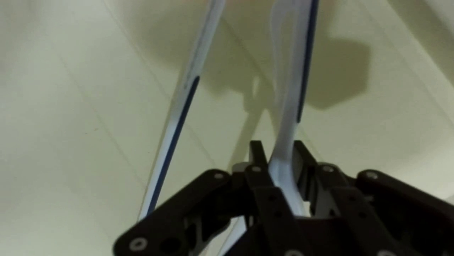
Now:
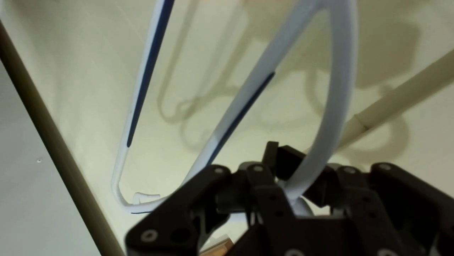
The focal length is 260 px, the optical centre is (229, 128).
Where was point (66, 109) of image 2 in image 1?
out of view
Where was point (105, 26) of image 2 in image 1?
out of view
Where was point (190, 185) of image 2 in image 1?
on the gripper
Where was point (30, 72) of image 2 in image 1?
out of view
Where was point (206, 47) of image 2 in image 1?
[83, 193]
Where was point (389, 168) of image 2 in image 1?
on the gripper
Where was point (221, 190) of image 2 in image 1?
on the gripper
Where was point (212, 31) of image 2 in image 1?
[91, 183]
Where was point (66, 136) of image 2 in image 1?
out of view
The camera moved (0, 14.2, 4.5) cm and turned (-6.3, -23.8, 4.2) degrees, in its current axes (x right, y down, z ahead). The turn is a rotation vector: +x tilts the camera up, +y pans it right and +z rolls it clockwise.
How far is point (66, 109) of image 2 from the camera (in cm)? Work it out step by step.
Same point in image 1: out of view, so can't triangulate
Estimated depth ≈ 74.7 cm
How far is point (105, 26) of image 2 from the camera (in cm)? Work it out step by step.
Same point in image 1: out of view, so can't triangulate
Estimated depth ≈ 45.3 cm
